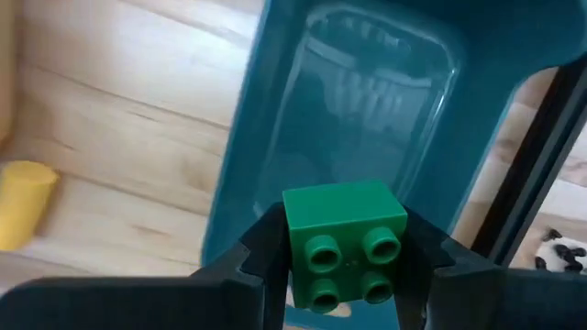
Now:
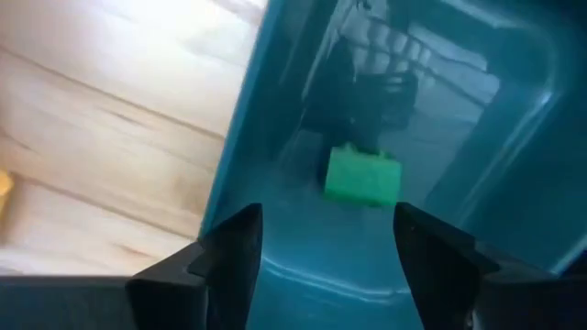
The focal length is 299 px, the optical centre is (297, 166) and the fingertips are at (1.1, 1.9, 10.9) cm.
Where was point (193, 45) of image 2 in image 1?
[190, 58]
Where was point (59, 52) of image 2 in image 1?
[93, 74]
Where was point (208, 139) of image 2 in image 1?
[206, 127]
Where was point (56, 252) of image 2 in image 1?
[88, 239]
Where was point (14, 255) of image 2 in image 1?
[54, 245]
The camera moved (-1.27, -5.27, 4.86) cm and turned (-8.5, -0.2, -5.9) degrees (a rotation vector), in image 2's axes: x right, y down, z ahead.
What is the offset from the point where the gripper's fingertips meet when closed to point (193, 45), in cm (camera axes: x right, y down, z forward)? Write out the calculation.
In image 1: (190, 58)
Lens distortion: small
With the camera's turn undone = (190, 58) rotated by (8.5, 0.2, 5.9) degrees = (198, -7)
Disparity in y = -7 - 45 = -52 px
Pixels from centre = -7 - 166 = -173 px
Depth = (focal length × move down - pixels from centre × move ahead) / disparity = (299 × (-5.27) - (-173) × 4.86) / (-52) = (-1575.73 - (-840.78)) / (-52) = -734.95 / (-52) = 14.1 cm
Right of the camera = (x - centre x) × depth / focal length = (193 - 297) × 14.1 / 299 = -4.9 cm
Down from the camera = (y - centre y) × depth / focal length = (45 - 166) × 14.1 / 299 = -5.7 cm
From the fingertips = (right, down, depth) - fingertips = (-4.9, -5.7, 14.1) - (1.1, 1.9, 10.9) = (-6.0, -7.6, 3.2) cm
Would closing now pinch that exact spot? no
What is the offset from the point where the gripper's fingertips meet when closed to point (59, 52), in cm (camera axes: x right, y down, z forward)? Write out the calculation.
In image 1: (93, 74)
Lens distortion: small
With the camera's turn undone = (93, 74) rotated by (8.5, 0.2, 5.9) degrees = (95, 1)
Disparity in y = 1 - 52 = -51 px
Pixels from centre = 1 - 166 = -165 px
Depth = (focal length × move down - pixels from centre × move ahead) / disparity = (299 × (-5.27) - (-165) × 4.86) / (-51) = (-1575.73 - (-801.9)) / (-51) = -773.83 / (-51) = 15.2 cm
Right of the camera ≈ -12.3 cm
Down from the camera ≈ -5.9 cm
From the fingertips = (right, down, depth) - fingertips = (-12.3, -5.9, 15.2) - (1.1, 1.9, 10.9) = (-13.4, -7.8, 4.3) cm
Would closing now pinch that exact spot? no
